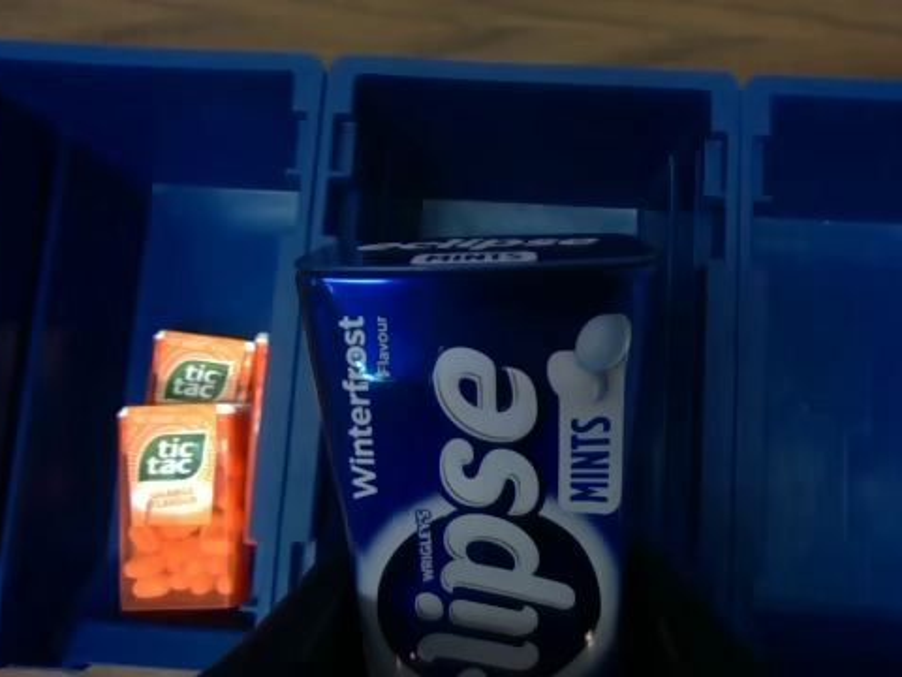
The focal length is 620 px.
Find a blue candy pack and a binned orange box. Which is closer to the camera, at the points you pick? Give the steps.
Blue candy pack: pixel (478, 331), depth ≈ 6.1 cm
Binned orange box: pixel (185, 440), depth ≈ 18.7 cm
Comparison: 6.1 < 18.7
Answer: blue candy pack
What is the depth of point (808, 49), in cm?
23.1
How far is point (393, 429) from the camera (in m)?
0.062
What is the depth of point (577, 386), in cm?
6.2
